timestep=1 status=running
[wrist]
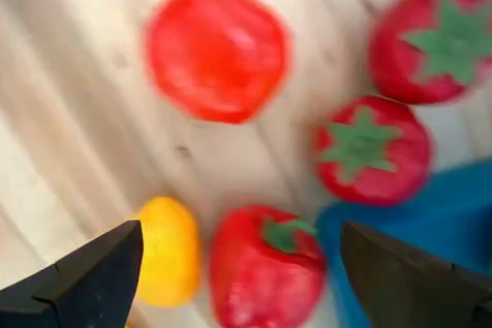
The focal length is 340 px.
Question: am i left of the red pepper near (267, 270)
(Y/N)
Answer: Y

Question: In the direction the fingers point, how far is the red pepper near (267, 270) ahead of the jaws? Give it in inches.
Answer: around 2.8 inches

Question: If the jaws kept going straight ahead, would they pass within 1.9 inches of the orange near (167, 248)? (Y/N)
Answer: N

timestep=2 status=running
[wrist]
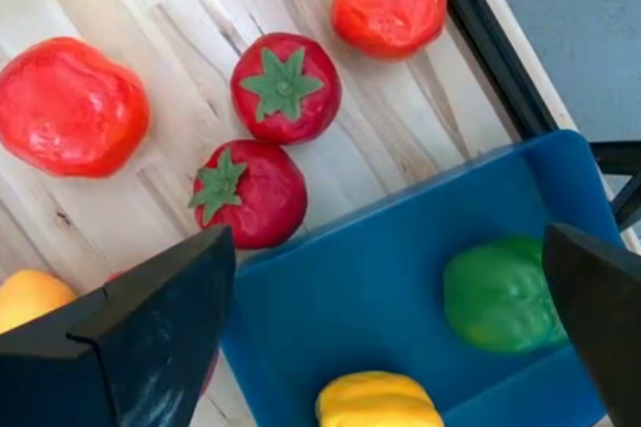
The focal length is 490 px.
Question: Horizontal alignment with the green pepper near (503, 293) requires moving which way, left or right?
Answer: right

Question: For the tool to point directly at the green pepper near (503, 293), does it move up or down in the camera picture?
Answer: down

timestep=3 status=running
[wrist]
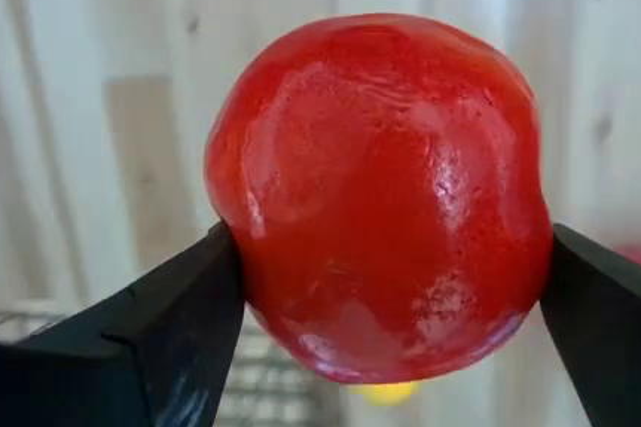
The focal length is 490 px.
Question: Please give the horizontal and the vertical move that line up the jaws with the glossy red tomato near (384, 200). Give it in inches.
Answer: left: 0.2 inches, up: 0.8 inches

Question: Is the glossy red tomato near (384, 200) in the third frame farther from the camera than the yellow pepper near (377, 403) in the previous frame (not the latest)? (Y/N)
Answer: N

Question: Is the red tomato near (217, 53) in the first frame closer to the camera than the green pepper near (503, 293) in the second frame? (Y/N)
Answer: Y

